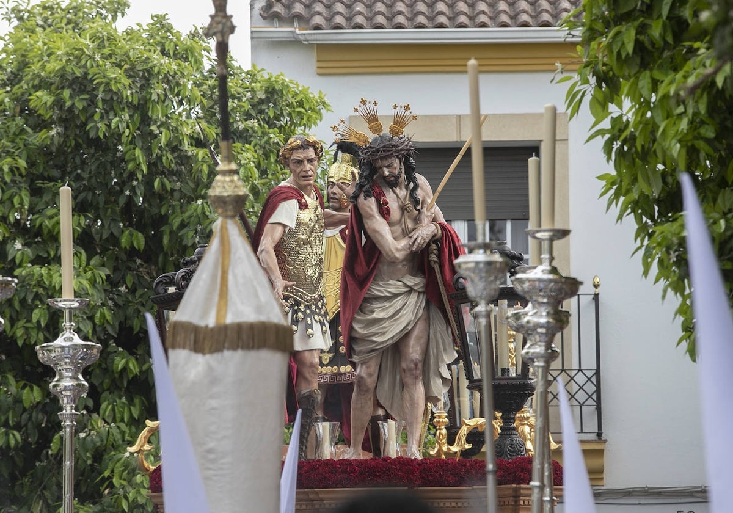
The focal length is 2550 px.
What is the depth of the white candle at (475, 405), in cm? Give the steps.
Edge pixels: (475, 390), (477, 417)
Physical span ~ 17.1 cm
Span in the image = sqrt((477 - 475)**2 + (417 - 390)**2) = 27 px
Distance = focal length * physical span / span in the image = 2550 * 17.1 / 27 = 1615.0 cm
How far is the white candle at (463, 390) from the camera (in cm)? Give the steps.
Edge pixels: (462, 360), (466, 418)
Physical span ~ 37.3 cm
Span in the image = sqrt((466 - 462)**2 + (418 - 360)**2) = 58 px
Distance = focal length * physical span / span in the image = 2550 * 37.3 / 58 = 1639.9 cm
